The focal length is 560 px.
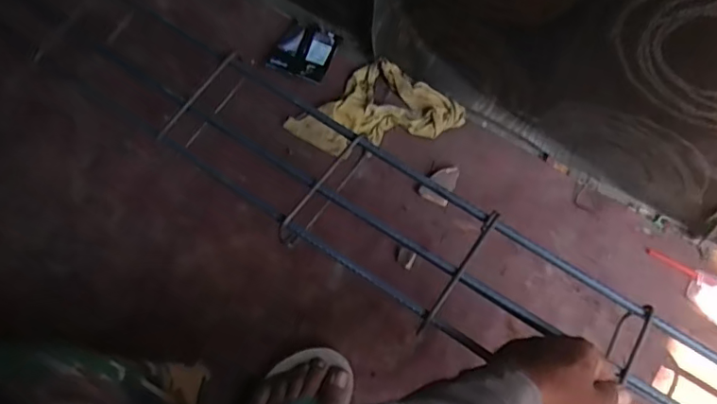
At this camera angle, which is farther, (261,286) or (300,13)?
(300,13)

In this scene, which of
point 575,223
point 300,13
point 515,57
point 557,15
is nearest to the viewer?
point 557,15

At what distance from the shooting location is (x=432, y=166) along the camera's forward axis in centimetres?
83.3

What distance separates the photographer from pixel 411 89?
2.820 feet

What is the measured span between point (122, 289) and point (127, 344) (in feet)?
0.26

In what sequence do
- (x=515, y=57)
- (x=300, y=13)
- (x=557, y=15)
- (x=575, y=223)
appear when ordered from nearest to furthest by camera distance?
(x=557, y=15) < (x=515, y=57) < (x=575, y=223) < (x=300, y=13)

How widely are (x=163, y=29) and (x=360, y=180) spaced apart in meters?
0.39

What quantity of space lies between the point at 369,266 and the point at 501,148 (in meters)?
0.27

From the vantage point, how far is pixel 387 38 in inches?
33.09

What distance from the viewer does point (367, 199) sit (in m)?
0.80

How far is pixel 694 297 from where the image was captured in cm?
75.1

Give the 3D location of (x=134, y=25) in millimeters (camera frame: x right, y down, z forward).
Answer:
(-329, -259, 819)

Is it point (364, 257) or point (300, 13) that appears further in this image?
point (300, 13)

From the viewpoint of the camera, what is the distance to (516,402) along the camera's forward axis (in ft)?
1.35

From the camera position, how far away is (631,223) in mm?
791

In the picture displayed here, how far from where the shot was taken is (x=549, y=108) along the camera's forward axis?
74.9cm

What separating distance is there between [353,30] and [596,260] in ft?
1.63

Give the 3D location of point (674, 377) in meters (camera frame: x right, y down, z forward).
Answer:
(0.408, 0.226, 0.722)

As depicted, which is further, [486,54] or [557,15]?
[486,54]

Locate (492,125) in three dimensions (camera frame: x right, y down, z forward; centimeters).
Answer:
(20.5, -11.7, 85.3)

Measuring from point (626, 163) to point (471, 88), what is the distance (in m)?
0.24

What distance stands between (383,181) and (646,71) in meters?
0.37

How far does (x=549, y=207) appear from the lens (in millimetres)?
804
